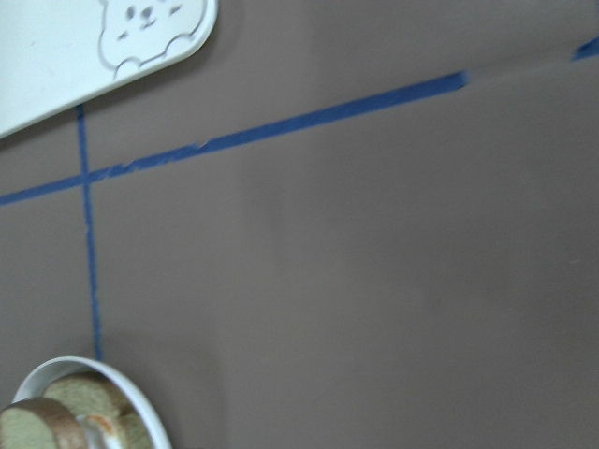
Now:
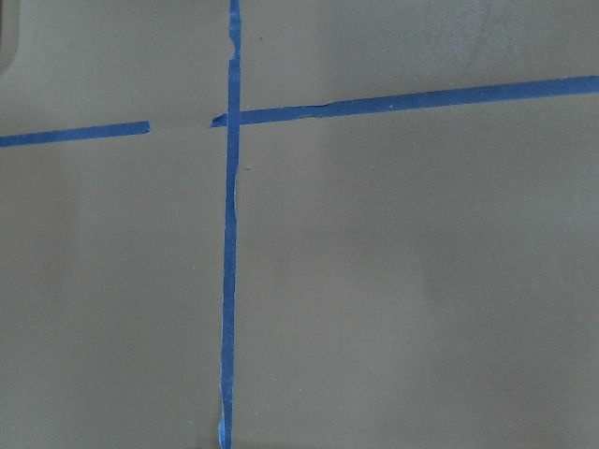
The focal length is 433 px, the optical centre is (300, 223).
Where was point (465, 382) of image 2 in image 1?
out of view
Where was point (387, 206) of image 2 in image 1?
out of view
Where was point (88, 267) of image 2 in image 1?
[395, 276]
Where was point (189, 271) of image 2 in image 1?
[566, 266]
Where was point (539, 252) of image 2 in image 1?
out of view
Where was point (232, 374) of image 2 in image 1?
out of view
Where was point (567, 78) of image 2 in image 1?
out of view
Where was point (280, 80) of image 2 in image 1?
out of view
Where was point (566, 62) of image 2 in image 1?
out of view
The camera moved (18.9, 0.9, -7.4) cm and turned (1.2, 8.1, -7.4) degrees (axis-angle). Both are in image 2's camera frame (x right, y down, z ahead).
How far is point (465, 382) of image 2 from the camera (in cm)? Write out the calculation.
In image 1: out of view, so can't triangulate
Estimated depth ≈ 26.3 cm
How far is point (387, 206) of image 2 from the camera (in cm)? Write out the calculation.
In image 1: out of view, so can't triangulate
Estimated depth ≈ 28.4 cm
